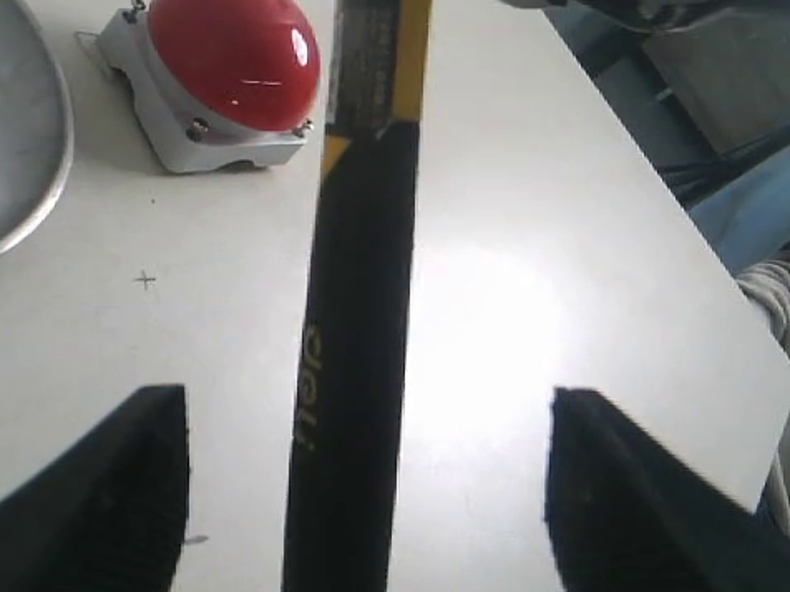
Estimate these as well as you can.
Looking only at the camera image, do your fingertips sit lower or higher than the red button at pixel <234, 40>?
lower
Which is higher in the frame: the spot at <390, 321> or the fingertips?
the spot at <390, 321>
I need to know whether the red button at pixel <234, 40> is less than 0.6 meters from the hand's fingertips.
yes
